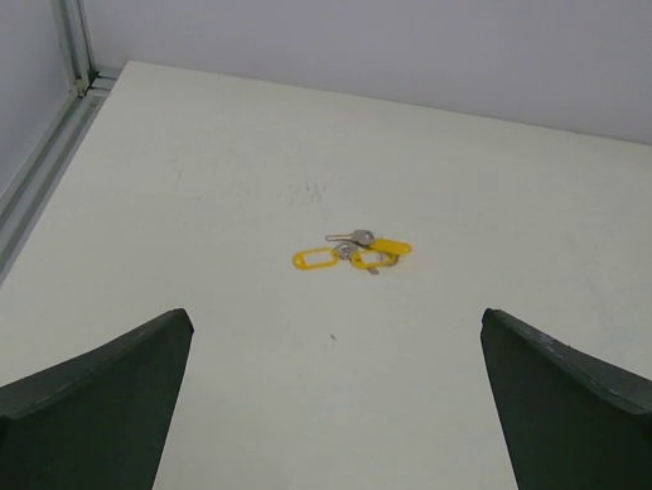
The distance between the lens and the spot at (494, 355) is 0.135 metres.
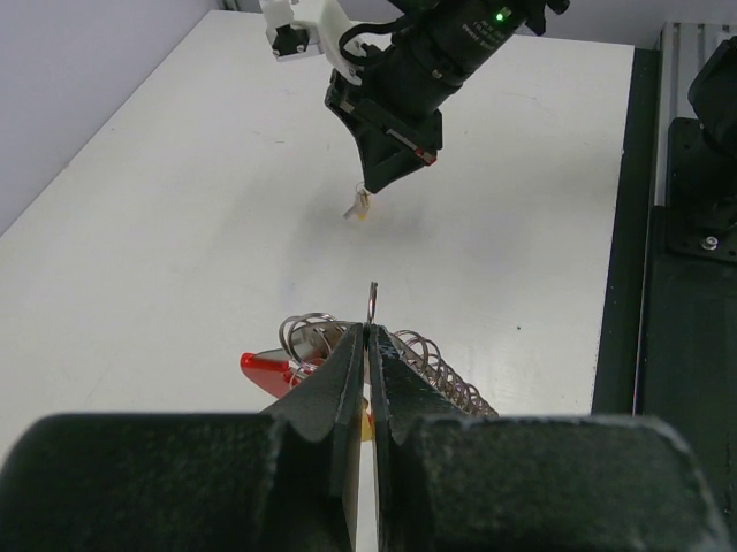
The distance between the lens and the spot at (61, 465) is 0.032 metres.
